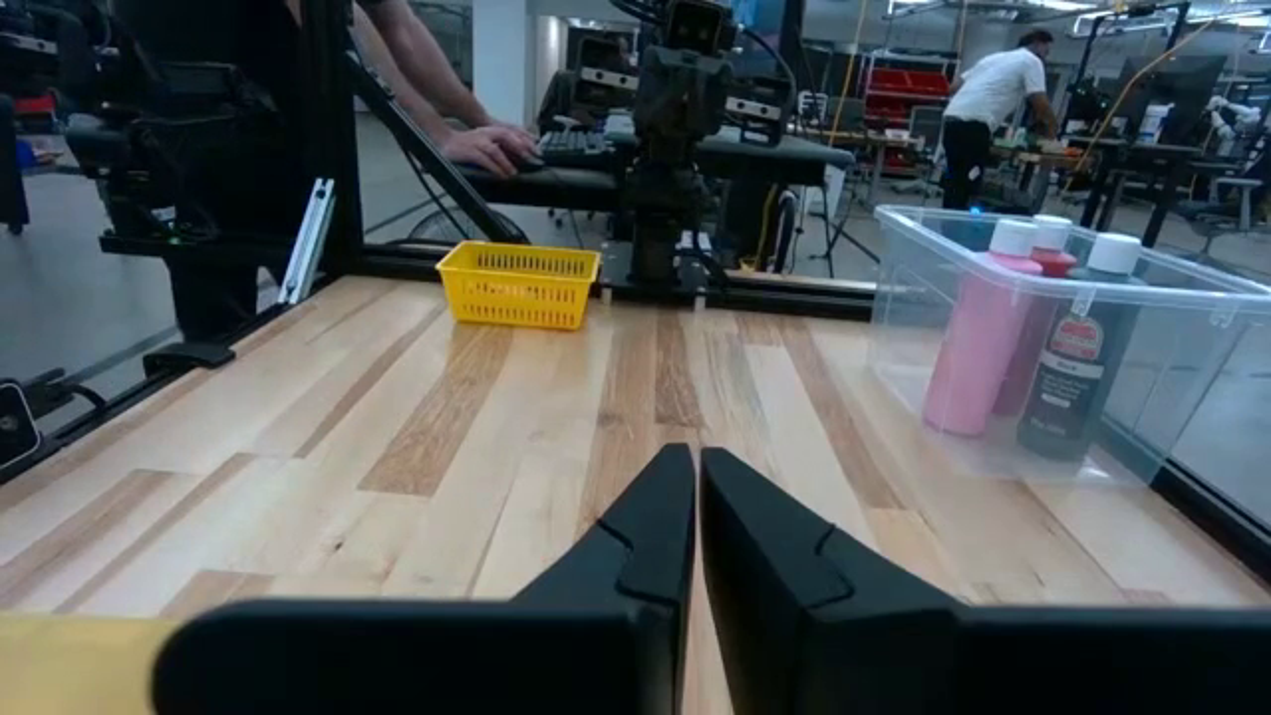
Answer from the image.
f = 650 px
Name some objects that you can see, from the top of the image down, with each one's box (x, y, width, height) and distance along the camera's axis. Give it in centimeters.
1. office chair: [58, 18, 250, 226]; 71.5 cm
2. computer monitor: [1112, 56, 113, 89]; 343.4 cm
3. office chair: [1174, 131, 97, 139]; 349.9 cm
4. clear plastic bin: [868, 207, 403, 278]; 38.4 cm
5. pink bottle: [993, 216, 85, 201]; 49.7 cm
6. pink bottle: [923, 218, 120, 219]; 42.4 cm
7. dark gray bottle: [1017, 234, 127, 225]; 40.3 cm
8. yellow plastic basket: [437, 242, 163, 88]; 62.0 cm

